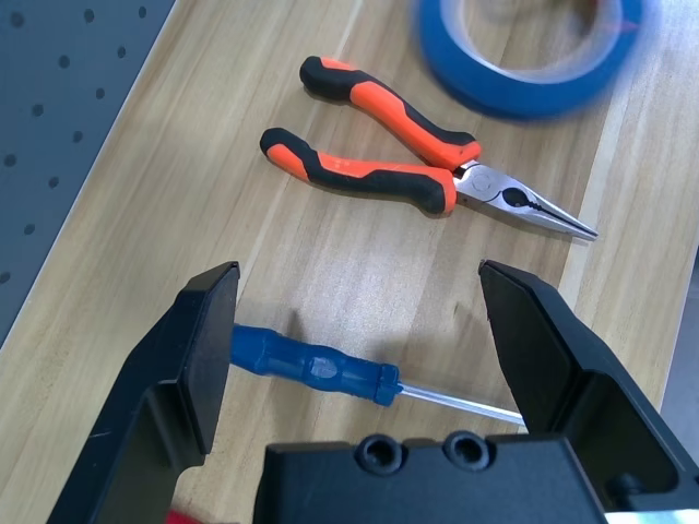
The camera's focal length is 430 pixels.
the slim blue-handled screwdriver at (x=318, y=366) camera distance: 7.5 in
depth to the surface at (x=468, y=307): 7.9 in
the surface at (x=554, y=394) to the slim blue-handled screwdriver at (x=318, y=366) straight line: 4.6 in
